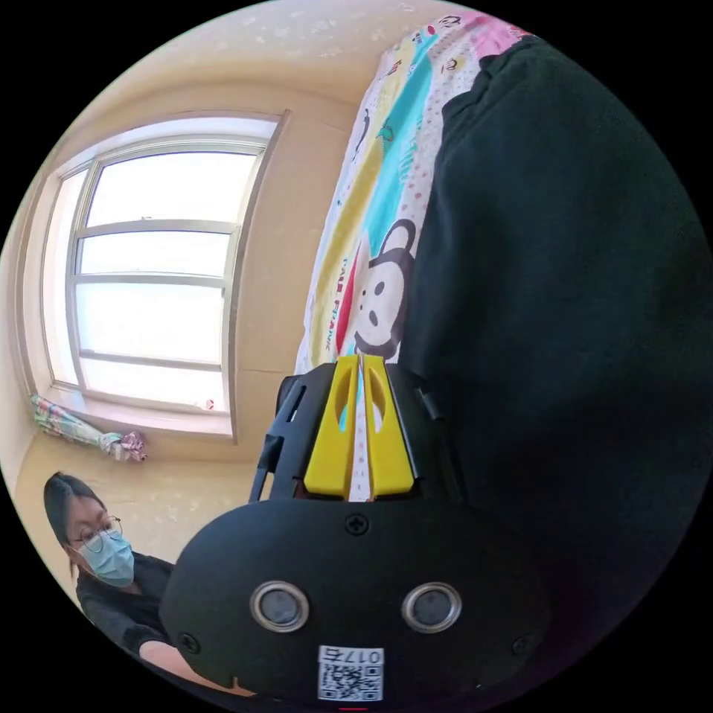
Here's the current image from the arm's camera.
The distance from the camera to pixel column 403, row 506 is 4.7 cm.
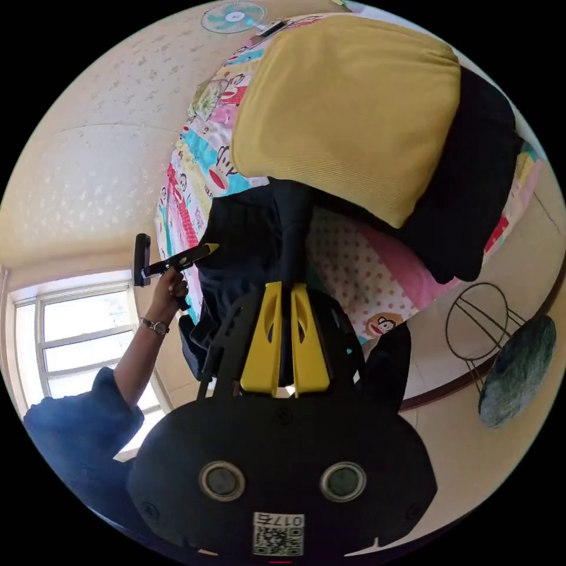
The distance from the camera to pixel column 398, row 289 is 18.9 cm.
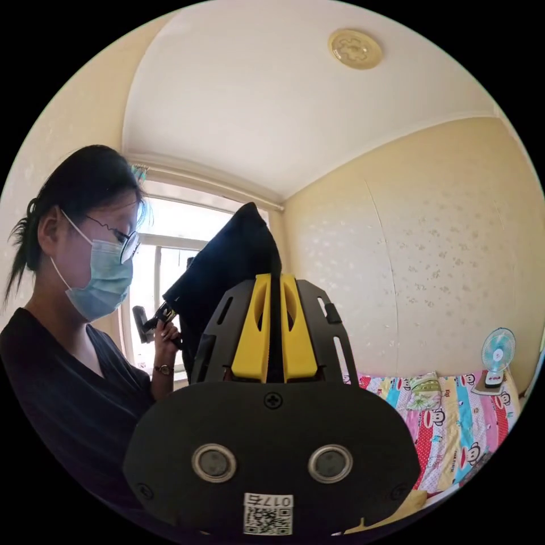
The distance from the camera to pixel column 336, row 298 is 159.9 cm.
